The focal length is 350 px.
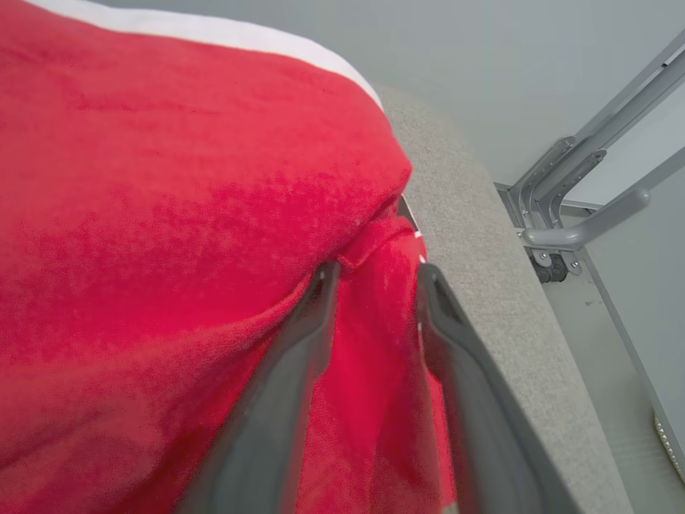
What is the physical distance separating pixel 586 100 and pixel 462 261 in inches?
23.86

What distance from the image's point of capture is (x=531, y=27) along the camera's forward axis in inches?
19.27

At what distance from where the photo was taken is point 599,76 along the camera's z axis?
0.550 m

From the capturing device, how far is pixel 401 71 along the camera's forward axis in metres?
0.546

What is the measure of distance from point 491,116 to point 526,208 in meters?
0.271

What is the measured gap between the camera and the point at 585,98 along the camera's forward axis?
0.585m

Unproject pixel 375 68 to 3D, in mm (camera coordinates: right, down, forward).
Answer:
(51, -293, 534)

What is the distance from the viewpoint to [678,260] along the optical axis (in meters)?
0.461

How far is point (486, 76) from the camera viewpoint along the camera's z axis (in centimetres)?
55.6

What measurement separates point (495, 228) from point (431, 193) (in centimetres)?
5.8

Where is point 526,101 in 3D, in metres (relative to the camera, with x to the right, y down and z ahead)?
(0.329, -0.282, 0.591)

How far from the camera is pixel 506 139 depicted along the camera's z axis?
0.658 metres

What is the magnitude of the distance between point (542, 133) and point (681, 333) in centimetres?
42.3

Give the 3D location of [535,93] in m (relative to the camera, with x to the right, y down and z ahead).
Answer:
(0.341, -0.290, 0.579)

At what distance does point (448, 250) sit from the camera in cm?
21.1

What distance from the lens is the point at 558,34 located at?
19.66 inches

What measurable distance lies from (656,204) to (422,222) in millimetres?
532
